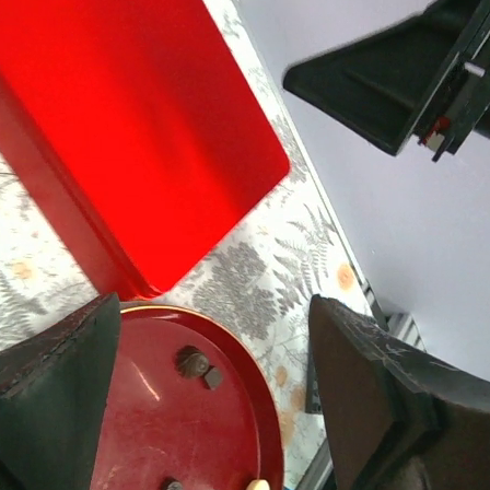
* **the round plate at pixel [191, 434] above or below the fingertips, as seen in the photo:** below
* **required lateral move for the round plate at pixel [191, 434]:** left
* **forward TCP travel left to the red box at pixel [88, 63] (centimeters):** 22.0
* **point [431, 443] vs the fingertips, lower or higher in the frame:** lower
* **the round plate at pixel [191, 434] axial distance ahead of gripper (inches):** 2.5
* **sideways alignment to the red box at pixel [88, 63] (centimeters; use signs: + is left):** +9.1
